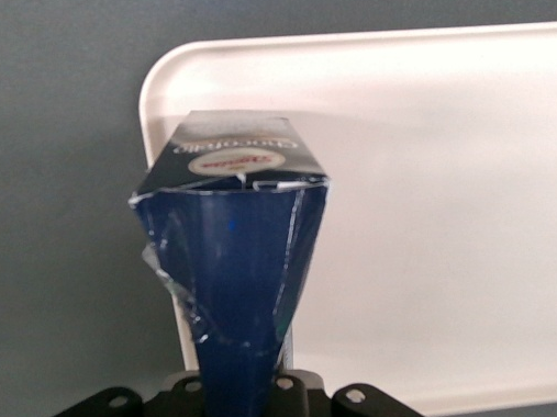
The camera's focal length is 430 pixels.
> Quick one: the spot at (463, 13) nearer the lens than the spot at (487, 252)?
Yes
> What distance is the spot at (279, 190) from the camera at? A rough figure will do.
The spot at (279, 190) sits about 9 cm away.
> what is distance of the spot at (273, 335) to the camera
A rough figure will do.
About 10 cm.
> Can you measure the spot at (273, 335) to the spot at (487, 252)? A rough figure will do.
I'd say 20 cm.
